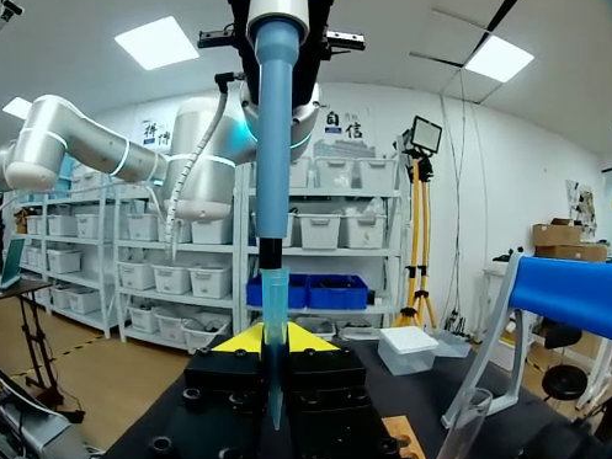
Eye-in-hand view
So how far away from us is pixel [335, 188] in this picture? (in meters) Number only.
1.80

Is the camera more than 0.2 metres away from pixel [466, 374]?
Yep

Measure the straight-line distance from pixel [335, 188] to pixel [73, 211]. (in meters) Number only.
3.24

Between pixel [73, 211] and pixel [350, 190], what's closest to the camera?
pixel [350, 190]

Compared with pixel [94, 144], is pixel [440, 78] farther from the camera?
Yep

